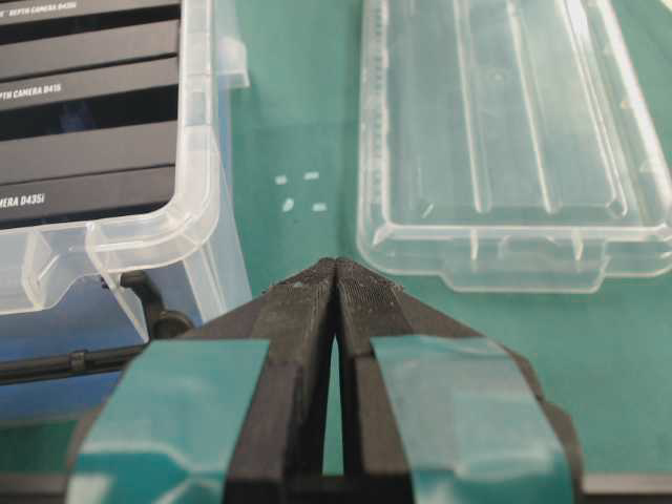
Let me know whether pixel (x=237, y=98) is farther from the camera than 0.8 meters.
no
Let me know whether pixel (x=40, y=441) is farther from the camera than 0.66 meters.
no
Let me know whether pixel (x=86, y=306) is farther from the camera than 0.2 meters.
yes
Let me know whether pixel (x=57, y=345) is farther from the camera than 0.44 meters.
no
